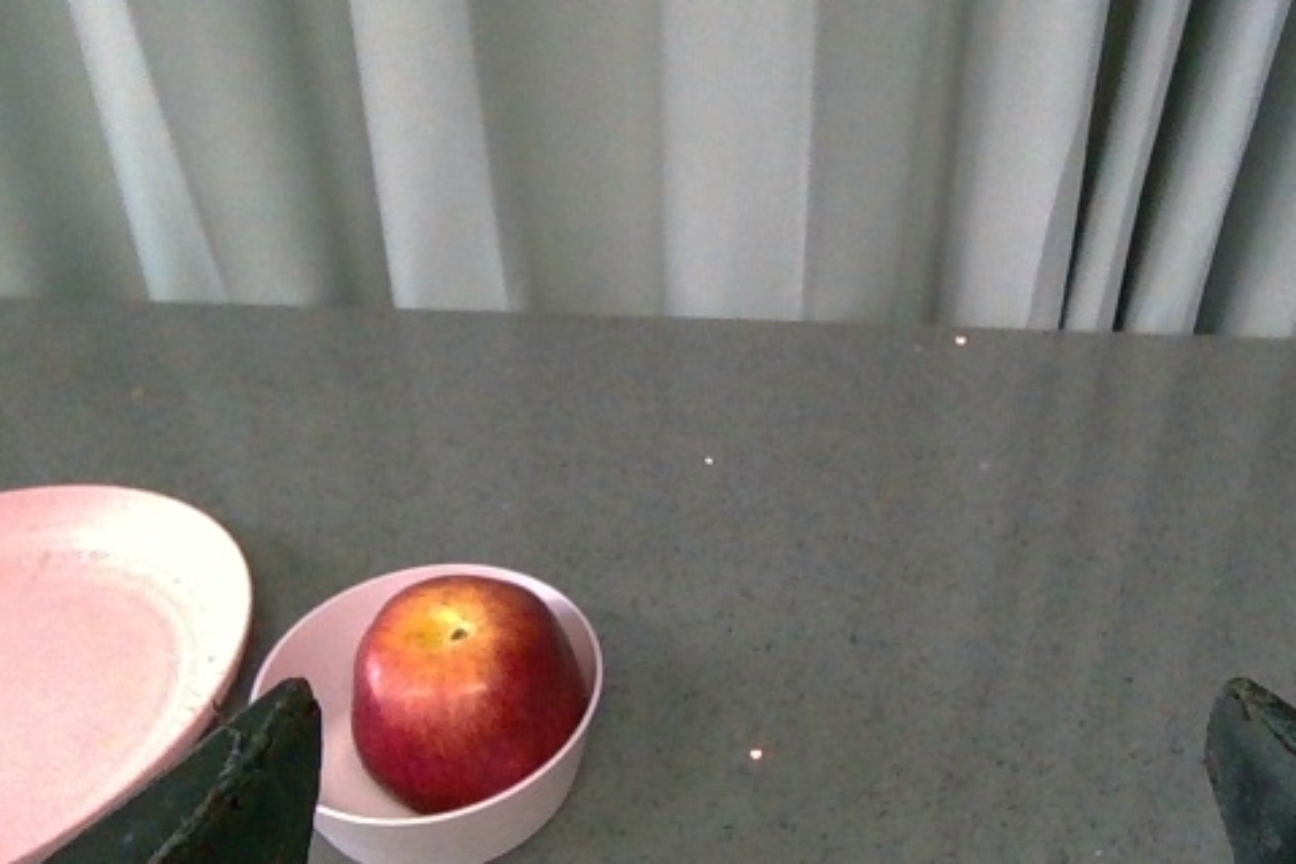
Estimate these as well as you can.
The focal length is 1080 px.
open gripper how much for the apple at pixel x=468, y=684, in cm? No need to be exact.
8 centimetres.
